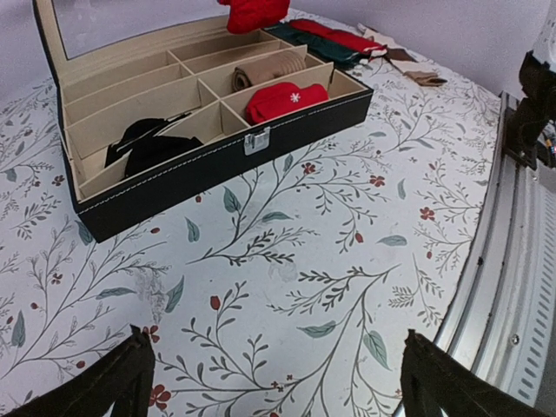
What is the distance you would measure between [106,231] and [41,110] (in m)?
0.316

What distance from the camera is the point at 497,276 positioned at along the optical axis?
9.05 inches

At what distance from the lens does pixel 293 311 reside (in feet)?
0.679

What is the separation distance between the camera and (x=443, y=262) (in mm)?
239

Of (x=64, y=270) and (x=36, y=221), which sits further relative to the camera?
(x=36, y=221)

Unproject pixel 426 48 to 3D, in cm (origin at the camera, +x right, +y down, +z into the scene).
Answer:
(37.3, -38.5, 59.6)

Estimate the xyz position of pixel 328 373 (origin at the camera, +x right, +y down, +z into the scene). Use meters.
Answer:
(0.037, 0.116, 0.179)

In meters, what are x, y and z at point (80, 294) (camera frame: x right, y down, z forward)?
(-0.158, 0.073, 0.197)

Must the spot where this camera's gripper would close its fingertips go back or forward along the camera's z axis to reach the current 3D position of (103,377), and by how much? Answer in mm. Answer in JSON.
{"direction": "back", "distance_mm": 31}

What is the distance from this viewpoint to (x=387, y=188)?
0.950 ft

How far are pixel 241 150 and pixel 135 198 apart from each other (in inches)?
4.00

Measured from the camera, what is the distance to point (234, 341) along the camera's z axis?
0.190 metres

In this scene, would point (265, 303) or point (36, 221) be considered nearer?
point (265, 303)

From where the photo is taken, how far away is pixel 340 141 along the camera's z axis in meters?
0.331

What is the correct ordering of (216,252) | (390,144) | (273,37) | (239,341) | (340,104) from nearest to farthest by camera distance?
(239,341), (216,252), (340,104), (390,144), (273,37)

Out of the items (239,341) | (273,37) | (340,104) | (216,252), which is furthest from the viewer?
(273,37)

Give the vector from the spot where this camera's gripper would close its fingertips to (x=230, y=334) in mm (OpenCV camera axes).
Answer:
(-32, 39, 100)

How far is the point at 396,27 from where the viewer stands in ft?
1.998

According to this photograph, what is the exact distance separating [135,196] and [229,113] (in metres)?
0.122

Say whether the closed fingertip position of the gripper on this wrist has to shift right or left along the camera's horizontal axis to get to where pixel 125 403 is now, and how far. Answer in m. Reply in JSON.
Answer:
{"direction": "left", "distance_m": 0.051}

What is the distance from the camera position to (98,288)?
0.202 meters

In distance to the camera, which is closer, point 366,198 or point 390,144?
point 366,198

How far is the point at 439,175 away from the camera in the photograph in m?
0.312

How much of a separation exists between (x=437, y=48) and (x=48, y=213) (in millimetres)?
811

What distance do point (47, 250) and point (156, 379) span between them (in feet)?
0.521

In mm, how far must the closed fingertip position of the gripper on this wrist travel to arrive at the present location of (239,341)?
109

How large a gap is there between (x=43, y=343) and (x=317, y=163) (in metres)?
0.306
